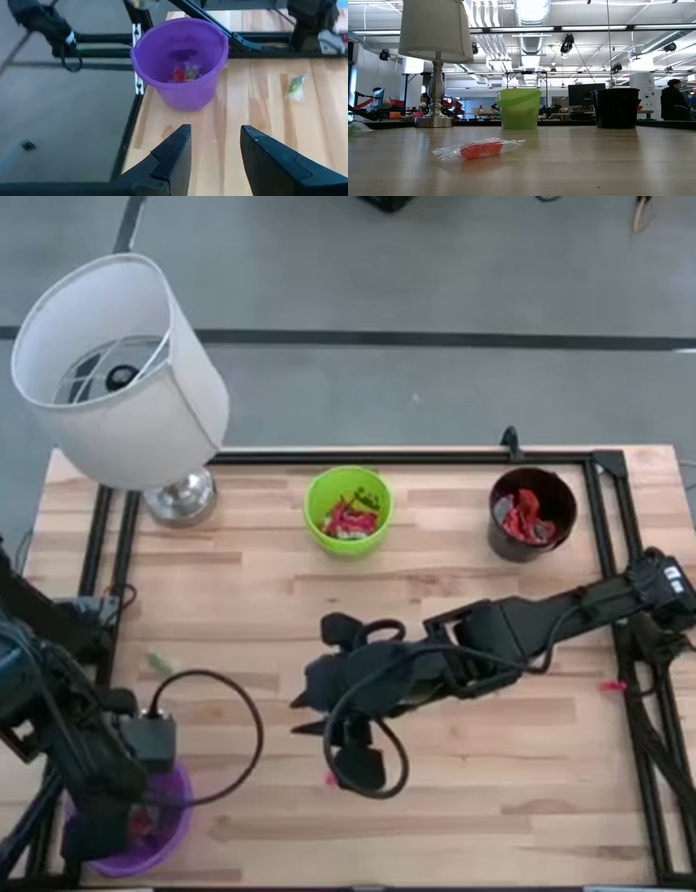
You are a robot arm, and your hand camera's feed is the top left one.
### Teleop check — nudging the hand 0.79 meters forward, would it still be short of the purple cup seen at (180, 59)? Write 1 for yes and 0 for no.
0

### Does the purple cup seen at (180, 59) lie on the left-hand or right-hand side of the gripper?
Left

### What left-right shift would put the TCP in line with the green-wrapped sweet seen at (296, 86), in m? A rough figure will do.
Right 0.19 meters

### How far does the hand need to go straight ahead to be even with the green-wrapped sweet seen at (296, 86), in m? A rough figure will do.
0.35 meters

